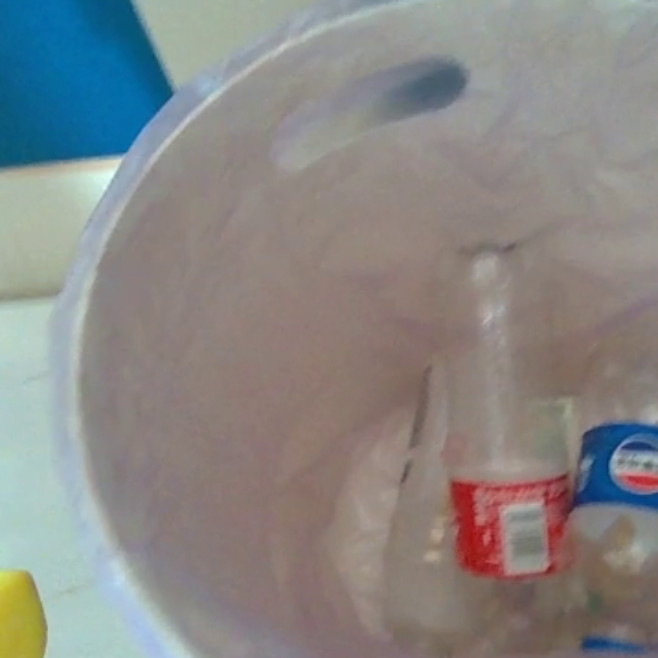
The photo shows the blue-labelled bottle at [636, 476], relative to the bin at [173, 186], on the right.
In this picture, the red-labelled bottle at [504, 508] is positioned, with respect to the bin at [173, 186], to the right.
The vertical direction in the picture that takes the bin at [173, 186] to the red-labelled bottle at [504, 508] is down.
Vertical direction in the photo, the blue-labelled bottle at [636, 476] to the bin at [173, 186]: up.
